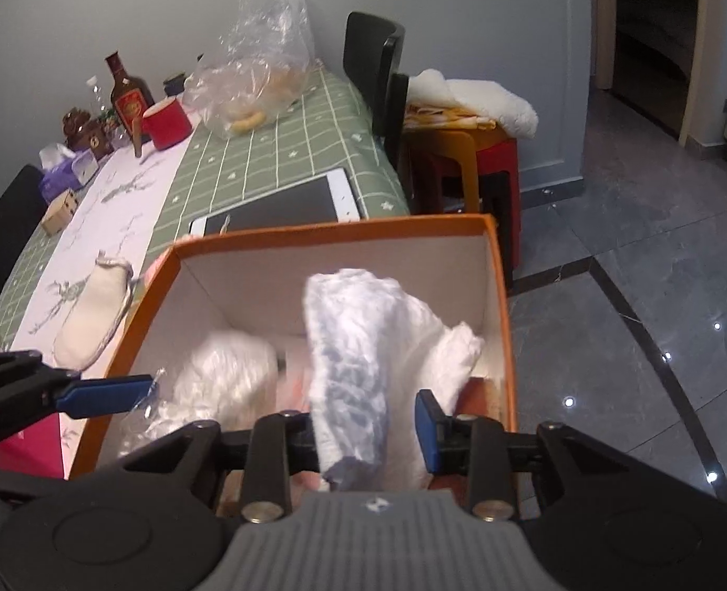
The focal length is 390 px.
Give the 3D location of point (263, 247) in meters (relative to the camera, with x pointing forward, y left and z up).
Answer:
(0.245, 0.064, 0.031)

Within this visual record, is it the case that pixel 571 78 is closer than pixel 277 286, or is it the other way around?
pixel 277 286

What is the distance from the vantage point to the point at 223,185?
0.53 metres

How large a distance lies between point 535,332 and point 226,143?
3.193ft

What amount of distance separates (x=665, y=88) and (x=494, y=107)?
245.3cm

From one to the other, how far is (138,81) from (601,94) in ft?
8.50

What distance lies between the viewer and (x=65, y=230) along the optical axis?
62.8cm

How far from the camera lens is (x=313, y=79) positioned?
0.77 metres

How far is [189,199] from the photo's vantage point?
53.5cm

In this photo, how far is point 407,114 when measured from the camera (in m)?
0.83

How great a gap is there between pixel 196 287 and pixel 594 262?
1312 millimetres

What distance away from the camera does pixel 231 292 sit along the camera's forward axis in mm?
282

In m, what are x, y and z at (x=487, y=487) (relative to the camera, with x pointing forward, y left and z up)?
(0.062, -0.022, -0.034)

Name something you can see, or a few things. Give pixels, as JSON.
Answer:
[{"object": "white towel roll", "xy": [354, 366]}]

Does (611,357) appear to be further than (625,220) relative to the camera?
No

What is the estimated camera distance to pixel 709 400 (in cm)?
78.2

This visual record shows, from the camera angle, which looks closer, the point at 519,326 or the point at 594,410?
the point at 594,410

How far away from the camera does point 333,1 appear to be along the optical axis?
794 millimetres
